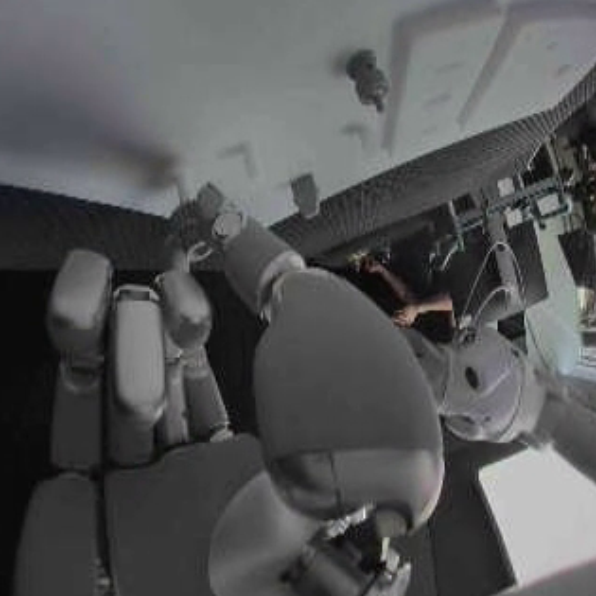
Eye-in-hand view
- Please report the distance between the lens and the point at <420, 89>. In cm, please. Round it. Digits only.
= 12
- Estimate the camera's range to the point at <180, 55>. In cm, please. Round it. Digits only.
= 6
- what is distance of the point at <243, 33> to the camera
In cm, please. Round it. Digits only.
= 6
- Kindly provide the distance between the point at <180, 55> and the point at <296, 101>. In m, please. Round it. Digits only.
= 0.06
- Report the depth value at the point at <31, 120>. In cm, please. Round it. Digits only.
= 5
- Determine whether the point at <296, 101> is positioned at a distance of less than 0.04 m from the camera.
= no
